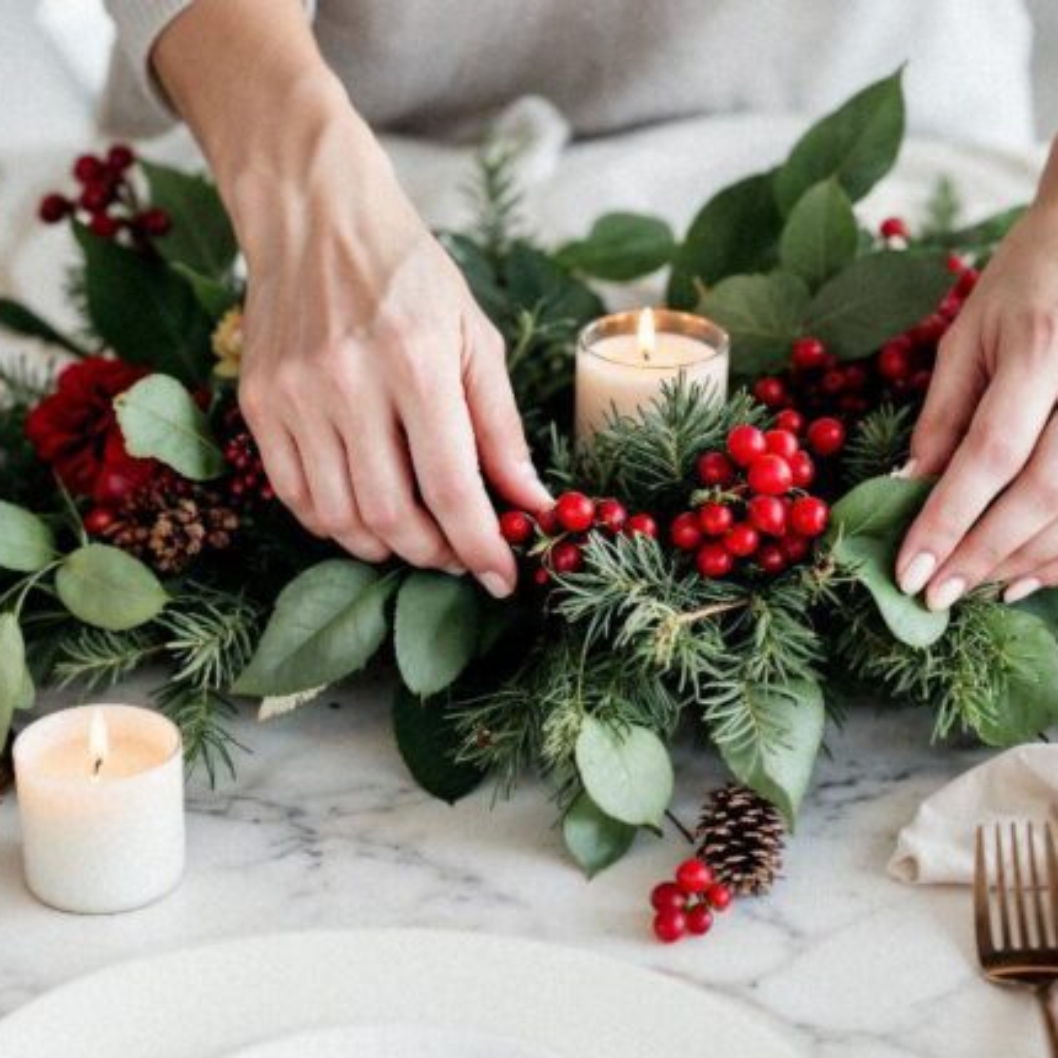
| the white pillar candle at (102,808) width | 5 centimetres |
